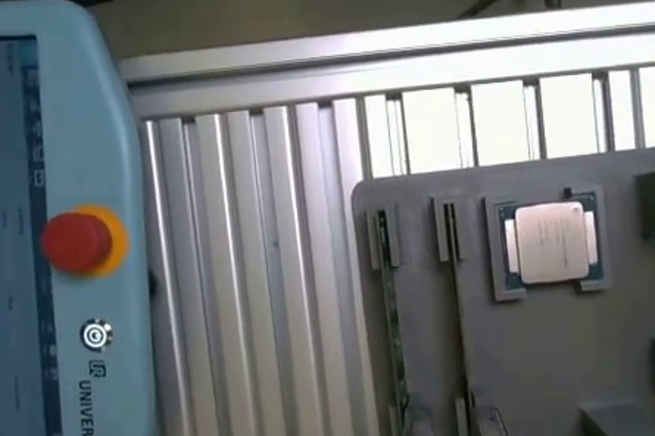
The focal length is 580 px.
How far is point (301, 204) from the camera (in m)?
0.342
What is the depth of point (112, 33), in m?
1.188
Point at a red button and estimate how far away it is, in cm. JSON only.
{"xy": [74, 239], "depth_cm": 27.9}
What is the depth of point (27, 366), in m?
0.308
